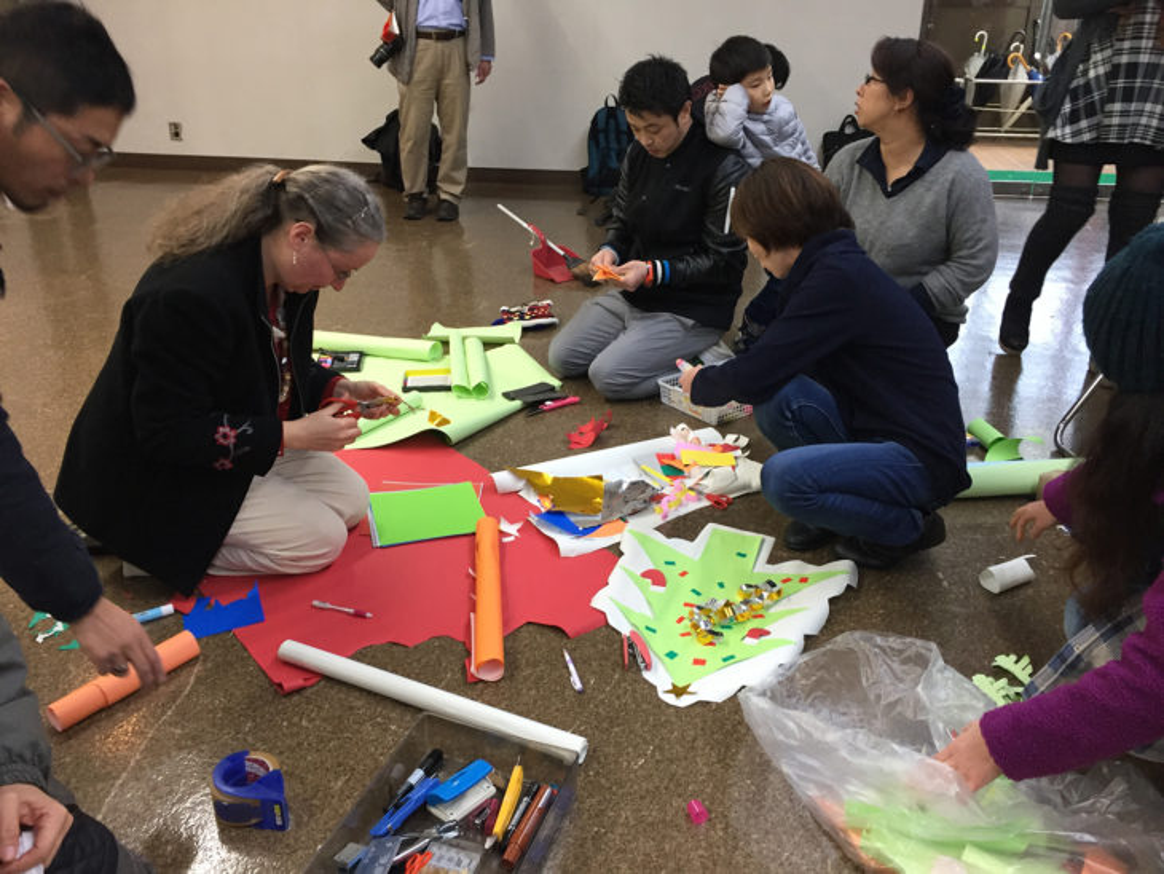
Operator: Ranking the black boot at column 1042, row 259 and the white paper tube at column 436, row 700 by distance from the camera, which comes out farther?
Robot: black boot
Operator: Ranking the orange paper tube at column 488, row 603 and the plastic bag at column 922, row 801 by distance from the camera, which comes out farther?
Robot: orange paper tube
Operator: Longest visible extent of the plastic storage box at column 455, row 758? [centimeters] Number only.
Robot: 43.1
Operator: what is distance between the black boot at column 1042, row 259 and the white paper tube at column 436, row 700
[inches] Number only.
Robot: 95.9
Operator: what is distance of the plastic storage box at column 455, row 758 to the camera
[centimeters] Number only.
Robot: 208.4
